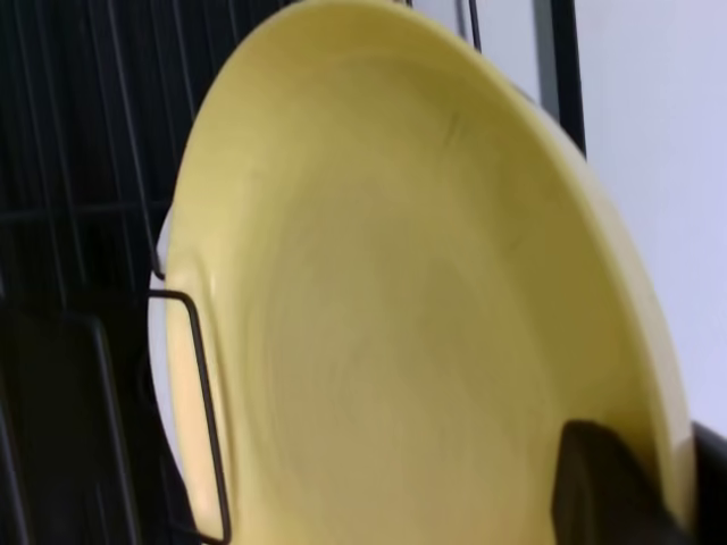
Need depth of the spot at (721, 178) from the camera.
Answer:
About 27.5 centimeters.
